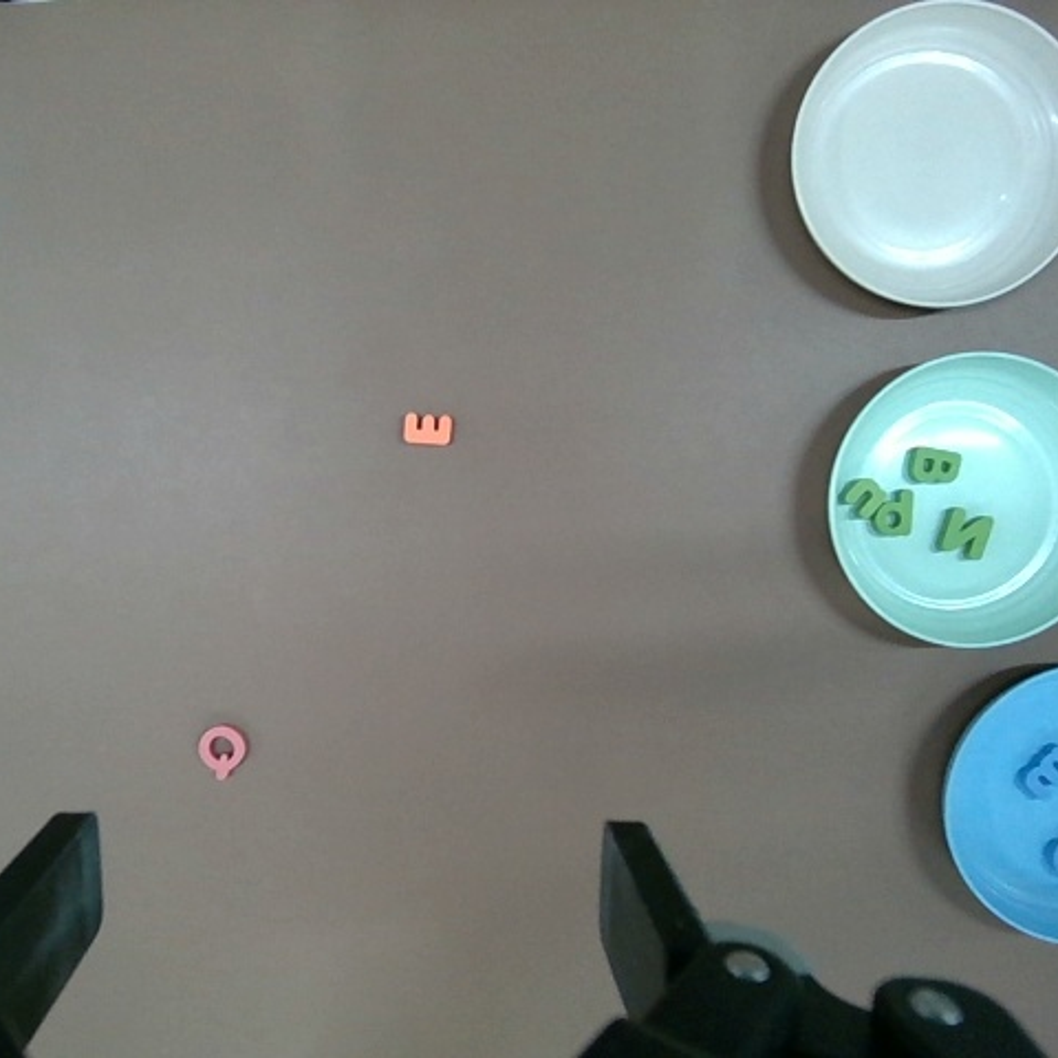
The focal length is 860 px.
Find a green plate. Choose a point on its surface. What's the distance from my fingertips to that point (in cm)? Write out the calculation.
Where the fingertips would meet: at (352, 861), depth ≈ 16.4 cm
Green plate: at (979, 441), depth ≈ 58.3 cm
Forward = object depth - fingertip depth = 58.3 - 16.4 = 41.9 cm
Right of the fingertips ≈ 40.6 cm
Down from the fingertips ≈ -12.9 cm
Total distance = sqrt(forward^2 + right^2 + down^2) = sqrt(41.9^2 + 40.6^2 + (-12.9)^2) = 59.8 cm
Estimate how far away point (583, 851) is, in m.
0.611
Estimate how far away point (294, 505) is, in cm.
60.2
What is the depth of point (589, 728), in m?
0.606
